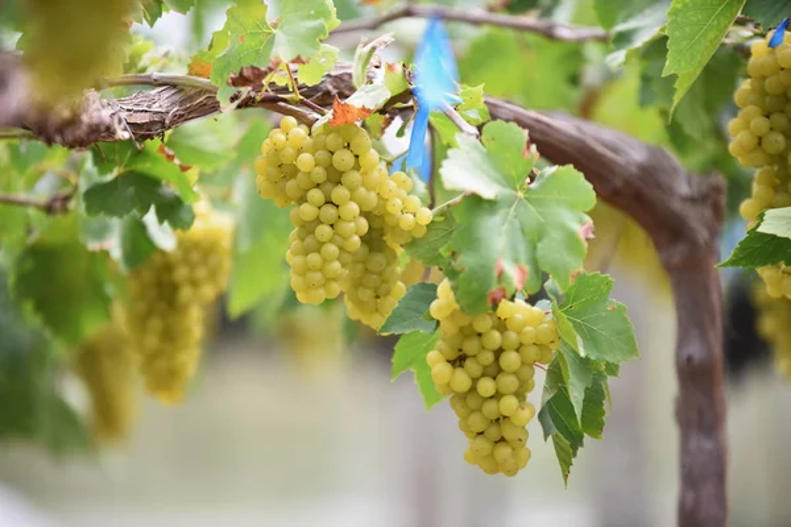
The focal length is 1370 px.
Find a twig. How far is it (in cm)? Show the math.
Location: (160, 81)
Opposite edges: (102, 81), (216, 87)
Size in pixels = sqrt((216 - 102)**2 + (87 - 81)**2) = 114 px
True size ~ 10.3 cm
Depth = focal length * true size / size in pixels = 1370 * 10.3 / 114 = 123.8 cm
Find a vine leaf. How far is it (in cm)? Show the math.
Location: (510, 218)
Opposite edges: (502, 123), (516, 289)
Size in pixels = sqrt((516 - 502)**2 + (289 - 123)**2) = 167 px
True size ~ 13.4 cm
Depth = focal length * true size / size in pixels = 1370 * 13.4 / 167 = 109.9 cm
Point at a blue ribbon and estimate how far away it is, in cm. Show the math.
Location: (431, 88)
Opposite edges: (421, 178), (440, 21)
Size in pixels = sqrt((440 - 421)**2 + (178 - 21)**2) = 158 px
True size ~ 14.7 cm
Depth = focal length * true size / size in pixels = 1370 * 14.7 / 158 = 127.5 cm
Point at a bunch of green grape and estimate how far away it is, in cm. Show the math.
Location: (340, 215)
Opposite edges: (293, 117), (388, 315)
Size in pixels = sqrt((388 - 293)**2 + (315 - 117)**2) = 220 px
True size ~ 18.8 cm
Depth = focal length * true size / size in pixels = 1370 * 18.8 / 220 = 117.1 cm
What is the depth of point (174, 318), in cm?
173.0
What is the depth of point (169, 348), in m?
1.73
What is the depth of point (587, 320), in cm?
116.6
